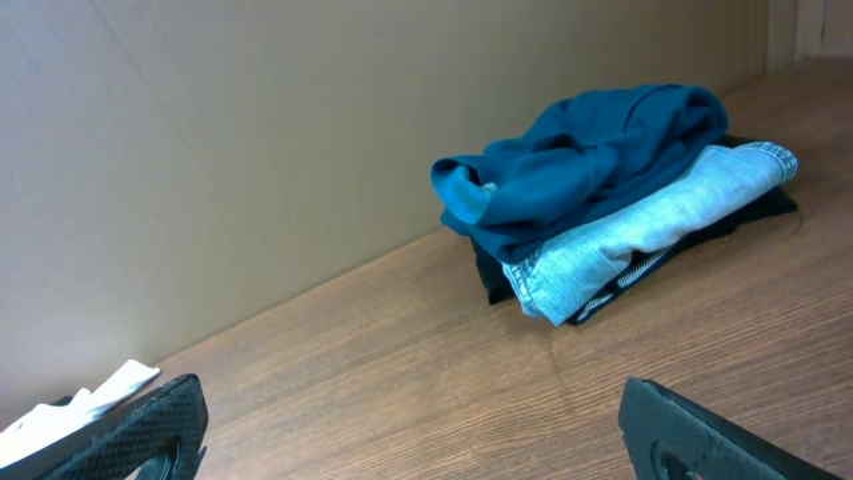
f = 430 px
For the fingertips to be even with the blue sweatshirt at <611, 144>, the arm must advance 0.299 m.
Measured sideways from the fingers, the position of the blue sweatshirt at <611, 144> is 0.160 m right.
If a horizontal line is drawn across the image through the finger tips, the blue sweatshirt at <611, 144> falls above it.
